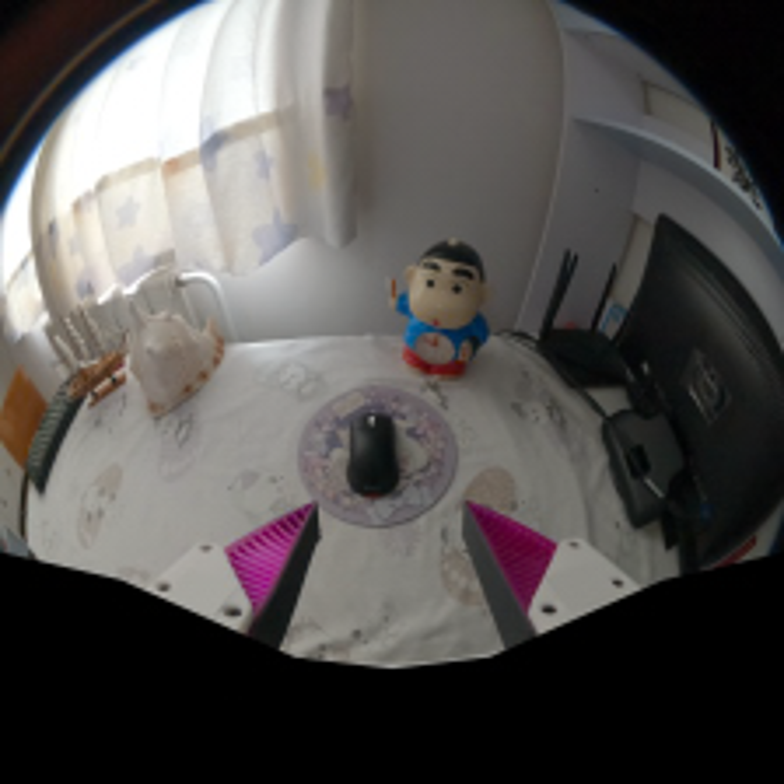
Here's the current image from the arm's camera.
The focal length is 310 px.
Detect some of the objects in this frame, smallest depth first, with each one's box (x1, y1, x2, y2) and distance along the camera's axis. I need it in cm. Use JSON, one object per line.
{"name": "black computer mouse", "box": [346, 413, 399, 497], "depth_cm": 38.3}
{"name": "cartoon boy figurine", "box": [388, 238, 490, 378], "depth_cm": 38.9}
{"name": "large conch shell", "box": [130, 301, 224, 416], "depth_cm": 41.1}
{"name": "round purple mouse pad", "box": [298, 385, 458, 528], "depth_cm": 43.5}

